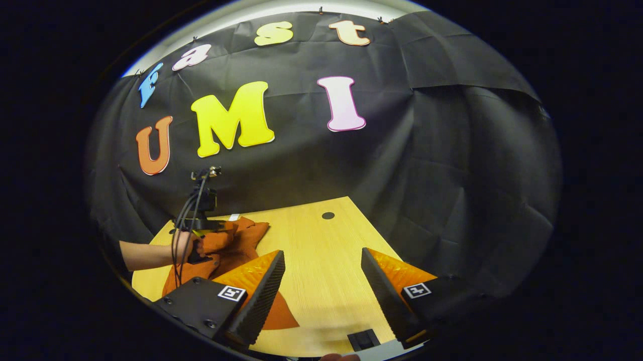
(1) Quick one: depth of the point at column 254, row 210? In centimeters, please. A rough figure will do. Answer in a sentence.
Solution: Measured from the camera, the point at column 254, row 210 is 76 centimeters away.
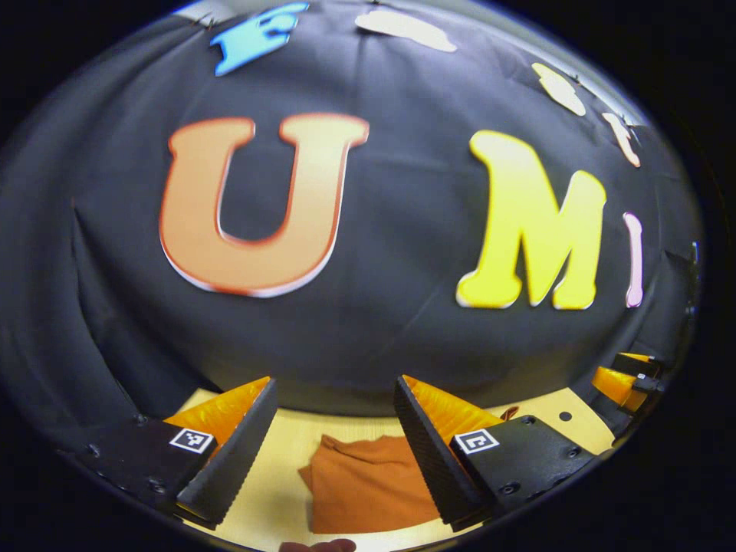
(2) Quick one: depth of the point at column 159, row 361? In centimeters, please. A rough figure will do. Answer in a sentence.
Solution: Measured from the camera, the point at column 159, row 361 is 36 centimeters away.
